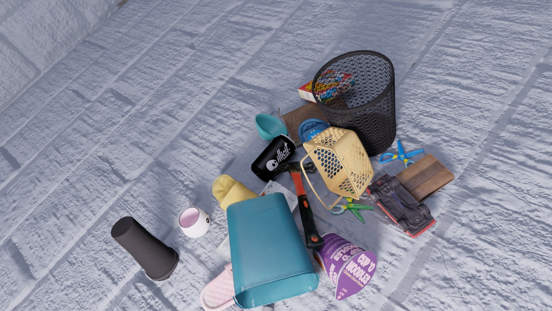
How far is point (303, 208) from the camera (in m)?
1.056
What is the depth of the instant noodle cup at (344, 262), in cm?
96.4
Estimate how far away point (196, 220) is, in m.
1.188
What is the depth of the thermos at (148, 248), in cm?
114.3
